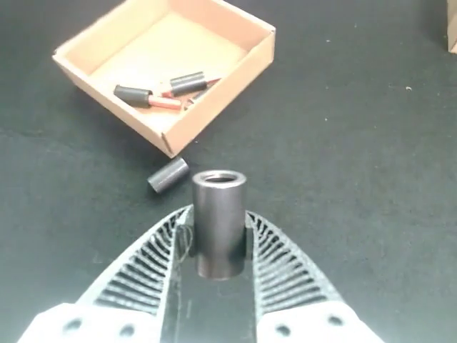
width (the dark sleeve): 2 centimeters
the dark sleeve real-world length: 4 centimeters
camera range to the dark sleeve: 11 centimeters
